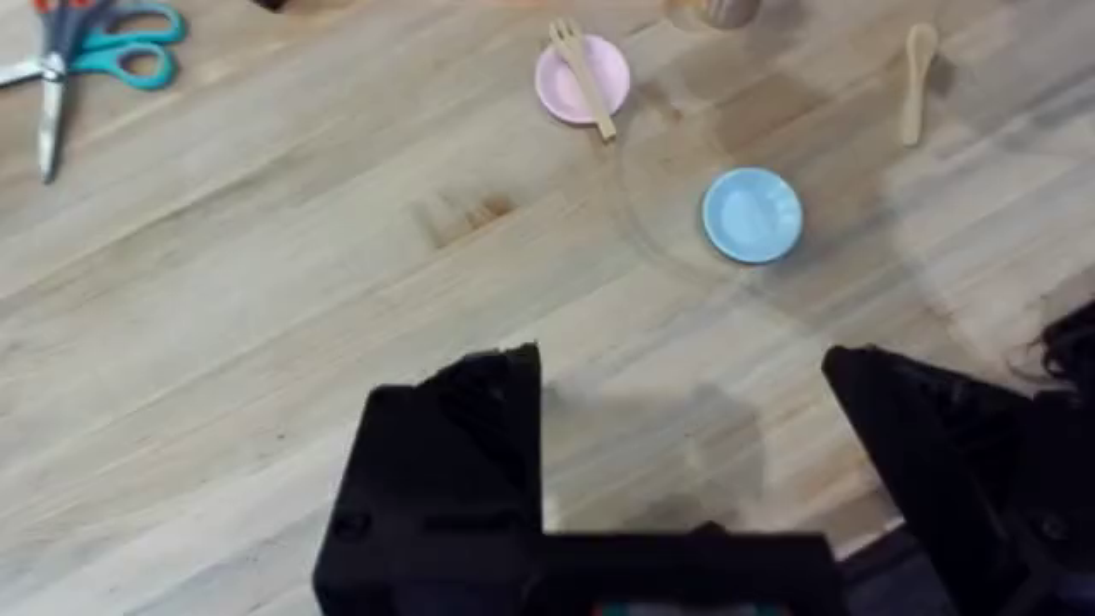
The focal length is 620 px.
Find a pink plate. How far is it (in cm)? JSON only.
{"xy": [556, 84], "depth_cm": 52.9}
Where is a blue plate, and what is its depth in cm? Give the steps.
Position in the image: (750, 202)
Edge pixels: (704, 215), (803, 215)
Size in pixels = 803 - 704 = 99 px
True size: about 7.9 cm
Distance = focal length * true size / size in pixels = 620 * 7.9 / 99 = 49.5 cm
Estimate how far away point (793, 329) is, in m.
0.496
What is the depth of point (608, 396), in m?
0.490
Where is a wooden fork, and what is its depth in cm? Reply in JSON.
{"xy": [565, 31], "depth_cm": 54.0}
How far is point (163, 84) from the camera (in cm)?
53.7
